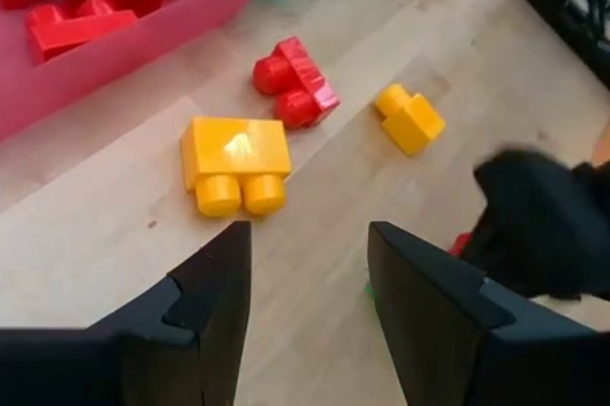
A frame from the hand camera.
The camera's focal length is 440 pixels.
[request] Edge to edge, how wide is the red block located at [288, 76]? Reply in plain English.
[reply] Probably around 37 millimeters.
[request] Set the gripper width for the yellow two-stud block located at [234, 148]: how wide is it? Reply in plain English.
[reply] I'd estimate 70 millimeters.
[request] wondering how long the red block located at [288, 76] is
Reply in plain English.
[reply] It comes to about 63 millimeters.
